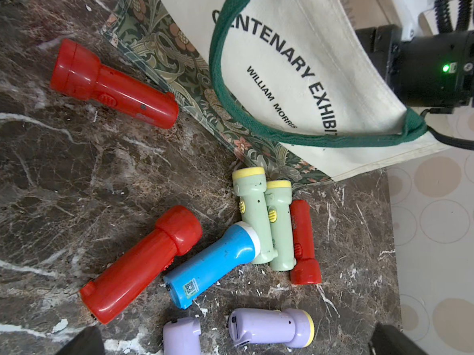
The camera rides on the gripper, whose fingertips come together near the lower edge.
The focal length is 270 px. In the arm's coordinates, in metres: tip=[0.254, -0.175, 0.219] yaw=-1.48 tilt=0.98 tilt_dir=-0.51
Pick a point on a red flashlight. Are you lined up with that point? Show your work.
Red flashlight: pixel (107, 294)
Where the gripper would land if it went straight down: (100, 302)
Error right in the image ≈ 0.005 m
Error up in the image ≈ 0.006 m
Image right, in the arm's axes = (cos(yaw), sin(yaw)) = (cos(-1.48), sin(-1.48)) = (0.091, -0.996)
Image up, in the arm's axes = (-sin(yaw), cos(yaw)) = (0.996, 0.091)
Move = error right · image right + error up · image up = 0.005 · (0.091, -0.996) + 0.006 · (0.996, 0.091) = (0.006, -0.004) m
Target = tip + move = (0.254, -0.175) + (0.006, -0.004) = (0.260, -0.179) m
Distance to move = √(0.006² + (-0.004)²) = 0.007 m
Lined up (within 0.02 m)? 0.007 < 0.02, so yes
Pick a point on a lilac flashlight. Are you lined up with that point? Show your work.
Lilac flashlight: pixel (257, 326)
Where the gripper would land if it went straight down: (100, 302)
Error right in the image ≈ 0.177 m
Error up in the image ≈ -0.035 m
Image right, in the arm's axes = (cos(yaw), sin(yaw)) = (cos(-1.48), sin(-1.48)) = (0.091, -0.996)
Image up, in the arm's axes = (-sin(yaw), cos(yaw)) = (0.996, 0.091)
Move = error right · image right + error up · image up = 0.177 · (0.091, -0.996) + (-0.035) · (0.996, 0.091) = (-0.019, -0.179) m
Target = tip + move = (0.254, -0.175) + (-0.019, -0.179) = (0.235, -0.354) m
Distance to move = √((-0.019)² + (-0.179)²) = 0.180 m
Lined up (within 0.02 m)? 0.180 ≥ 0.02, so no
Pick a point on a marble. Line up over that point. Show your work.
Marble: pixel (11, 182)
Where the gripper would land if it went straight down: (100, 302)
Error right in the image ≈ -0.075 m
Error up in the image ≈ 0.092 m
Image right, in the arm's axes = (cos(yaw), sin(yaw)) = (cos(-1.48), sin(-1.48)) = (0.091, -0.996)
Image up, in the arm's axes = (-sin(yaw), cos(yaw)) = (0.996, 0.091)
Move = error right · image right + error up · image up = -0.075 · (0.091, -0.996) + 0.092 · (0.996, 0.091) = (0.085, 0.083) m
Target = tip + move = (0.254, -0.175) + (0.085, 0.083) = (0.339, -0.092) m
Distance to move = √(0.085² + 0.083²) = 0.119 m
Lined up to begin with (within 0.02 m)? 0.119 ≥ 0.02, so no
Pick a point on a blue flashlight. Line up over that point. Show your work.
Blue flashlight: pixel (236, 249)
Where the gripper would land if it went straight down: (100, 302)
Error right in the image ≈ 0.139 m
Error up in the image ≈ 0.047 m
Image right, in the arm's axes = (cos(yaw), sin(yaw)) = (cos(-1.48), sin(-1.48)) = (0.091, -0.996)
Image up, in the arm's axes = (-sin(yaw), cos(yaw)) = (0.996, 0.091)
Move = error right · image right + error up · image up = 0.139 · (0.091, -0.996) + 0.047 · (0.996, 0.091) = (0.059, -0.134) m
Target = tip + move = (0.254, -0.175) + (0.059, -0.134) = (0.313, -0.309) m
Distance to move = √(0.059² + (-0.134)²) = 0.146 m
Lined up to begin with (within 0.02 m)? 0.146 ≥ 0.02, so no
